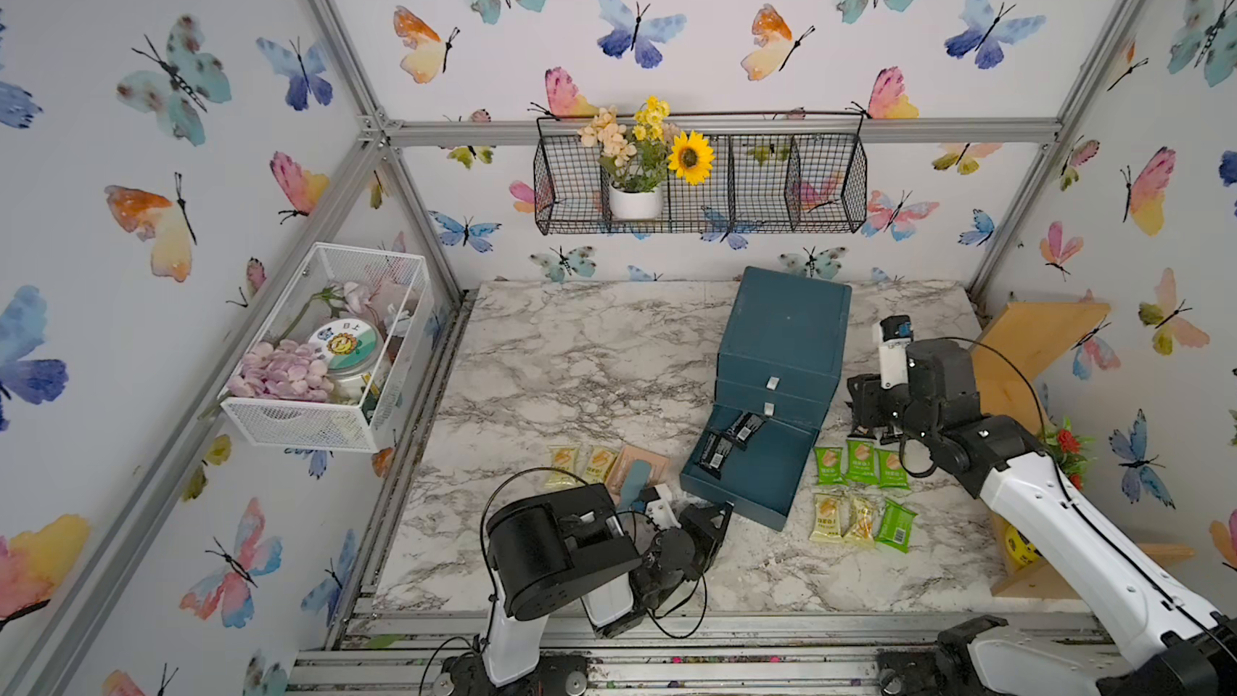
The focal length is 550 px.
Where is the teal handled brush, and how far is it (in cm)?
(637, 480), 93.4 cm
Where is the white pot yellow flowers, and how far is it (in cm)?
(642, 149), 86.9 cm
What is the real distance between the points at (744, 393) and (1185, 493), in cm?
62.8
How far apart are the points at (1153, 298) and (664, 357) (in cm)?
79.4
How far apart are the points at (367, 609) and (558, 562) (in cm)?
54.6
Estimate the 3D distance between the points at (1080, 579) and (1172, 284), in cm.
52.0
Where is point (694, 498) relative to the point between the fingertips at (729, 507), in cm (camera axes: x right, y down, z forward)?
-5.6, -0.3, 3.8
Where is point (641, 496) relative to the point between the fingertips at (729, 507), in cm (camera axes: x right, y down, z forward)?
-14.0, -2.5, -2.4
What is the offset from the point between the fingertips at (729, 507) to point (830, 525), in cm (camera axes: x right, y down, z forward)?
16.2, 2.6, -0.6
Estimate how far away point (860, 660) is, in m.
0.78
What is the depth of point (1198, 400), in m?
0.66
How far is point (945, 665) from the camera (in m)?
0.67
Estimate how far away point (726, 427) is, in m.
0.98
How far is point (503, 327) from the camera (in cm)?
117.0
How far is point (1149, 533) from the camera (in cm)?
80.1
